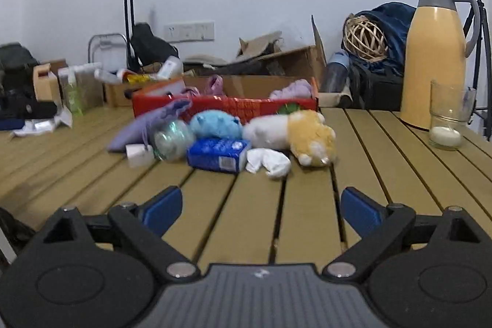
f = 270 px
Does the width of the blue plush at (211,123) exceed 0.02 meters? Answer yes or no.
yes
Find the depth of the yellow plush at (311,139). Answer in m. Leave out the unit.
0.327
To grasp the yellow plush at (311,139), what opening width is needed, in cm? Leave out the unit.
6.2
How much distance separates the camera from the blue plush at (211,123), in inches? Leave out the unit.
14.4
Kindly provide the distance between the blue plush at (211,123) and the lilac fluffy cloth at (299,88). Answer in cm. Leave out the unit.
24.6
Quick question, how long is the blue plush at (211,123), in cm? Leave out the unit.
7.3
